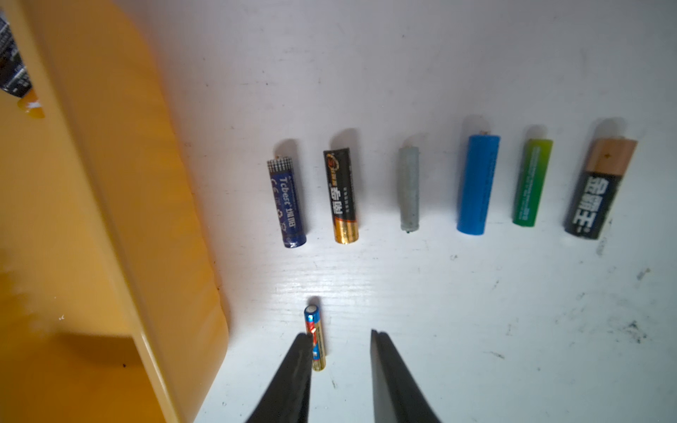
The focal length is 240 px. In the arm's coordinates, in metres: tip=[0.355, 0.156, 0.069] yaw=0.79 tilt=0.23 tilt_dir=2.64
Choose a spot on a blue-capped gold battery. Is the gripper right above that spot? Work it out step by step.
Blue-capped gold battery: at (311, 313)
Where the gripper would land: (345, 273)
Gap right in the image ≈ -0.021 m
Gap up in the image ≈ -0.023 m
Image right, in the arm's axes = (cos(yaw), sin(yaw)) = (cos(0.79), sin(0.79)) = (0.704, 0.710)
Image up, in the arm's axes = (-sin(yaw), cos(yaw)) = (-0.710, 0.704)
Move = gap right × image right + gap up × image up = -0.021 × (0.704, 0.710) + (-0.023) × (-0.710, 0.704) = (0.002, -0.031) m
Target = tip + move = (0.355, 0.156) + (0.002, -0.031) = (0.357, 0.125) m
Length of the move = √(0.002² + (-0.031)²) = 0.031 m
Lined up (within 0.02 m)? 0.031 ≥ 0.02, so no
